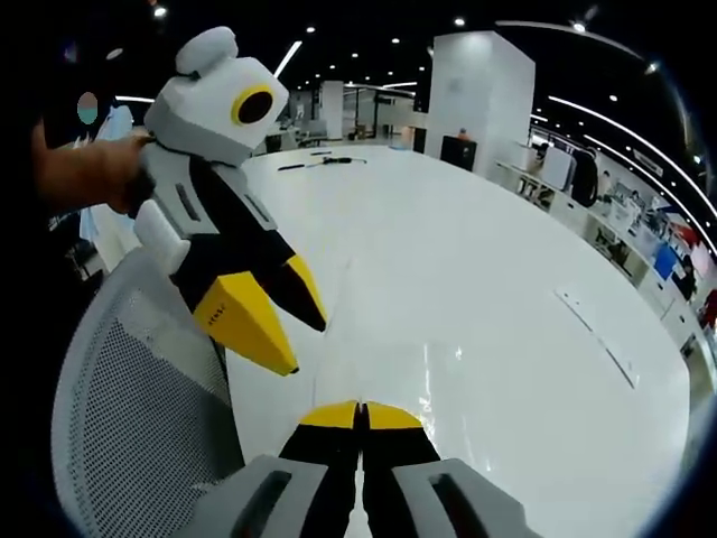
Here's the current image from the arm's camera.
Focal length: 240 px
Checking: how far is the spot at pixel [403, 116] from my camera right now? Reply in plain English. The camera is separated from the spot at pixel [403, 116] by 470.2 cm.
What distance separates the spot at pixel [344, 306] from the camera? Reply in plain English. From where the picture was taken, the spot at pixel [344, 306] is about 32.7 cm away.
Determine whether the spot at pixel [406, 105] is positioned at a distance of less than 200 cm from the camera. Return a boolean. False
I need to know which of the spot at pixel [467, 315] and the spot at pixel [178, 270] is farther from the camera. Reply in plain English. Of the spot at pixel [467, 315] and the spot at pixel [178, 270], the one farther from the camera is the spot at pixel [467, 315].
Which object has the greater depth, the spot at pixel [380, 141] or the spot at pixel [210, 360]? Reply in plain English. Checking the spot at pixel [380, 141] against the spot at pixel [210, 360], the farther from the camera turns out to be the spot at pixel [380, 141].
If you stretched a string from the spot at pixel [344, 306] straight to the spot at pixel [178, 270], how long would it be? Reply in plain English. The direct distance between the spot at pixel [344, 306] and the spot at pixel [178, 270] works out to 25.9 cm.
